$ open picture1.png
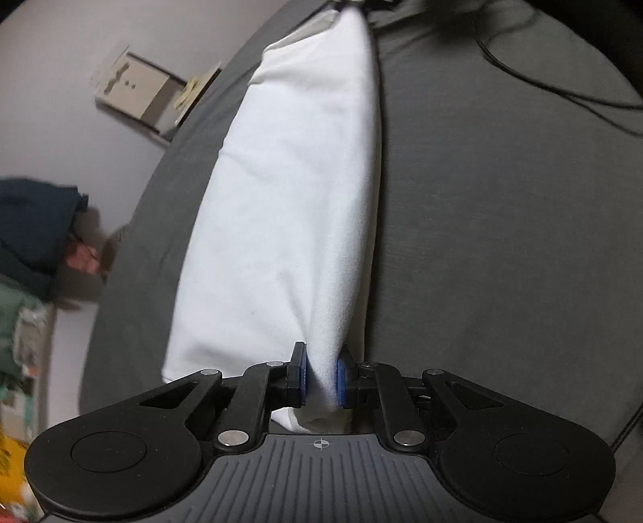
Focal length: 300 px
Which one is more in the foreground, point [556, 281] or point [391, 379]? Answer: point [391, 379]
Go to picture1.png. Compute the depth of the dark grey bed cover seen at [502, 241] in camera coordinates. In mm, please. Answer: roughly 136 millimeters
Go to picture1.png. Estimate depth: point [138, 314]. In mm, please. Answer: roughly 412 millimeters
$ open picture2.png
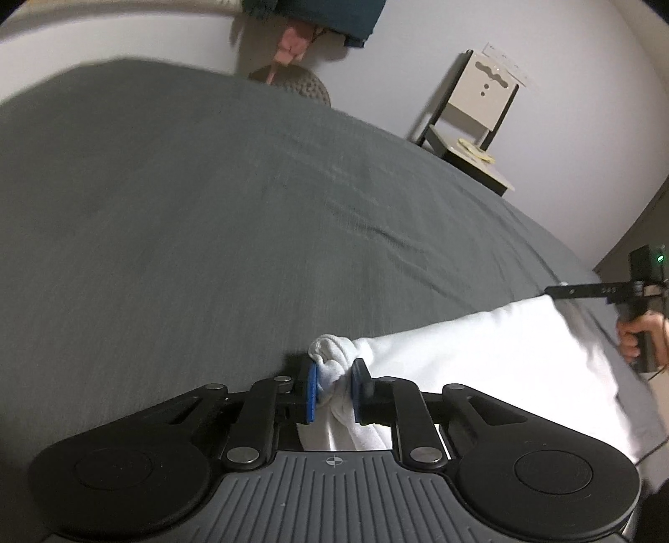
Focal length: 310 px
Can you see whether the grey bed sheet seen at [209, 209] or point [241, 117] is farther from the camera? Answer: point [241, 117]
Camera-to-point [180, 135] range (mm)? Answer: roughly 214 millimeters
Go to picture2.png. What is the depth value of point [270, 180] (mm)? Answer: roughly 218 millimeters
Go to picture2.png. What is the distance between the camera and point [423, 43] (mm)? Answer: roughly 1172 millimeters
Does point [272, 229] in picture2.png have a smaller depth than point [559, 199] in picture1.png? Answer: no
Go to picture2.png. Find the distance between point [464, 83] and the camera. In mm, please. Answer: roughly 1244 millimeters
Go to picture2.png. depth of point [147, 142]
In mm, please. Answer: roughly 190 millimeters
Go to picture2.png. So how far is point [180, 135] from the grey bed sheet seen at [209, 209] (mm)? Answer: roughly 108 millimeters
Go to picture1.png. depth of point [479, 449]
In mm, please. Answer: roughly 52 millimeters
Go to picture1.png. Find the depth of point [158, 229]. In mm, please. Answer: roughly 473 millimeters
